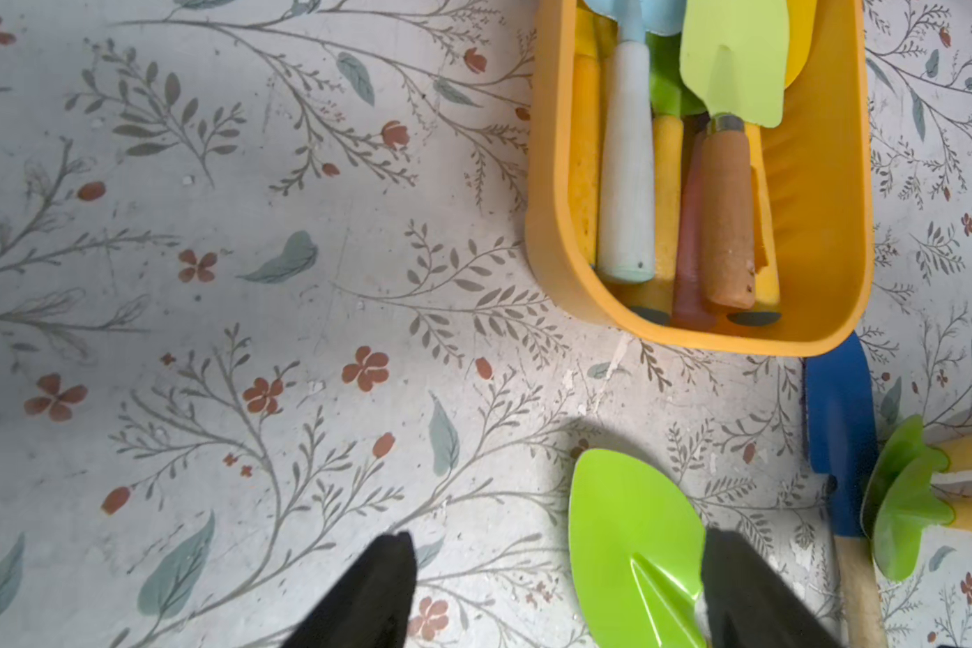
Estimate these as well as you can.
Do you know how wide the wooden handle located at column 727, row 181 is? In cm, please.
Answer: ~2.2 cm
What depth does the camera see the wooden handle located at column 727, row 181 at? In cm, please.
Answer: ~21.5 cm
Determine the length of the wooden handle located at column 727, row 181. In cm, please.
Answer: ~8.0 cm
